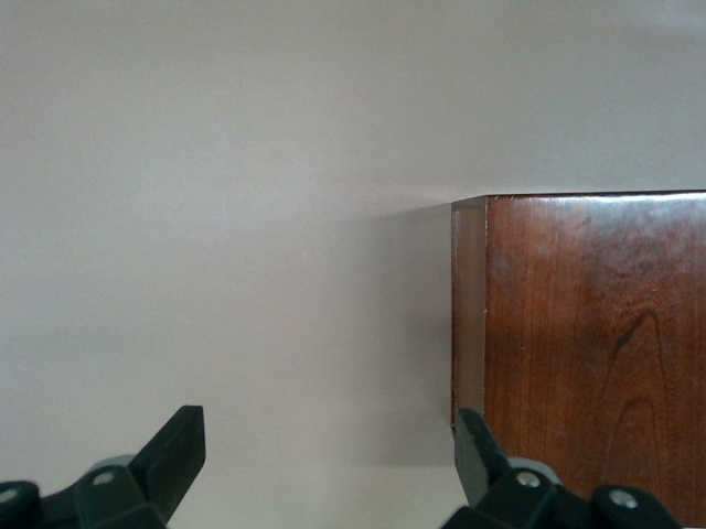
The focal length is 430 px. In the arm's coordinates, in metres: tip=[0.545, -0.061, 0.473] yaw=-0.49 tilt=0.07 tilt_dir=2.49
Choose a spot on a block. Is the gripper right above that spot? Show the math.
Block: pixel (579, 289)
Where the gripper would land: (371, 285)
Error right in the picture ≈ 0.211 m
Error up in the picture ≈ 0.019 m
Picture right, in the arm's axes = (cos(yaw), sin(yaw)) = (cos(-0.49), sin(-0.49)) = (0.882, -0.471)
Picture up, in the arm's axes = (-sin(yaw), cos(yaw)) = (0.471, 0.882)
Move = error right × picture right + error up × picture up = 0.211 × (0.882, -0.471) + 0.019 × (0.471, 0.882) = (0.195, -0.083) m
Goal = tip + move = (0.545, -0.061) + (0.195, -0.083) = (0.740, -0.144) m
Distance to move = √(0.195² + (-0.083)²) = 0.212 m
Lined up (within 0.02 m)? 0.212 ≥ 0.02, so no
